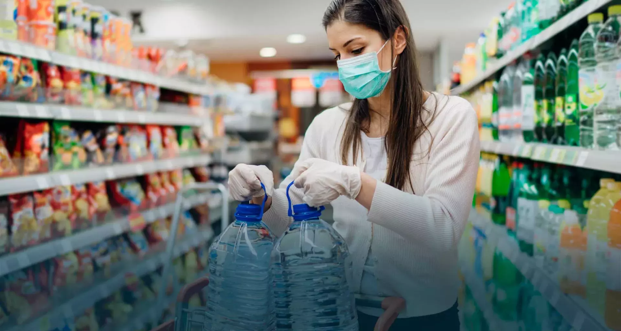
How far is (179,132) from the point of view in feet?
15.1

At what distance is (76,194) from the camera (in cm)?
310

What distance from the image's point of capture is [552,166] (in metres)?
2.39

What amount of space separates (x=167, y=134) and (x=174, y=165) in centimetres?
27

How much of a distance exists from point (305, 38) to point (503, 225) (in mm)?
4890

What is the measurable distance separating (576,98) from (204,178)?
12.3 feet

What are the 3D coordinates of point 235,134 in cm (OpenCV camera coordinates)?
(-99, -41, 668)

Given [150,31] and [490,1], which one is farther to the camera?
[150,31]

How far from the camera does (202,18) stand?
6.51 metres

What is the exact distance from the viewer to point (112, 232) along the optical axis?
2846 millimetres

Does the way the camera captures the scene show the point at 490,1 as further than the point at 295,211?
Yes

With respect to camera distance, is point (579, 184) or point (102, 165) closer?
point (579, 184)

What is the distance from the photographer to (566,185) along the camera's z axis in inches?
85.5

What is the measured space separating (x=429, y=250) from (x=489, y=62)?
7.19 feet

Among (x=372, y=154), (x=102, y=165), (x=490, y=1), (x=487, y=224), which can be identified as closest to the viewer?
(x=372, y=154)

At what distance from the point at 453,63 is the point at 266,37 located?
265 cm

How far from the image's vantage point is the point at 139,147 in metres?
3.76

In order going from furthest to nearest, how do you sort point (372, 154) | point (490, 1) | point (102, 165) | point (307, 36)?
point (307, 36), point (490, 1), point (102, 165), point (372, 154)

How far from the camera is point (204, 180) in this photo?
4930mm

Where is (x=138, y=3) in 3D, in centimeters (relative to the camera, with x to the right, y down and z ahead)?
(-227, -213, 663)

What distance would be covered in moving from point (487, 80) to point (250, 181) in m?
2.72

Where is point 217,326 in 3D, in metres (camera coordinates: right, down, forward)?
(-0.17, 0.29, 0.90)

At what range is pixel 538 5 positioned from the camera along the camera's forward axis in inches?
79.1
